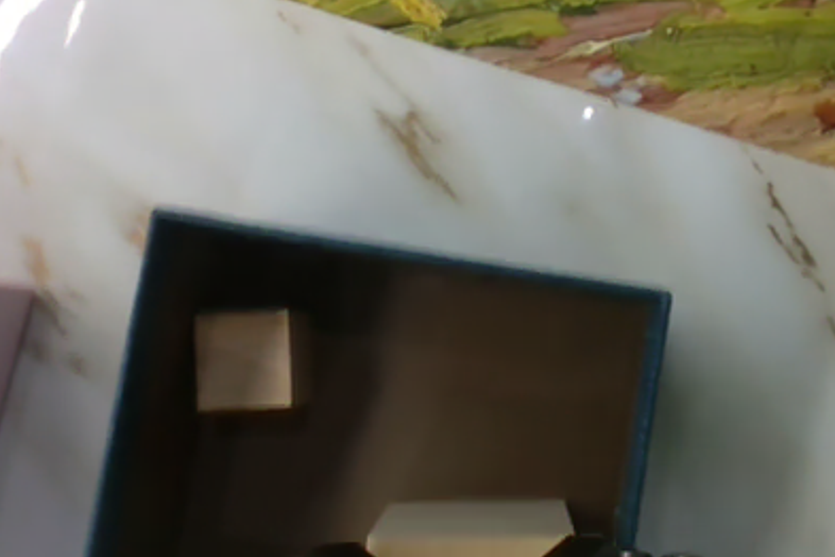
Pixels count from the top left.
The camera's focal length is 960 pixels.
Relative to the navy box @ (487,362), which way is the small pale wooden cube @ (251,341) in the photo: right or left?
left
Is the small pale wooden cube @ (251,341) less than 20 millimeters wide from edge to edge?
no
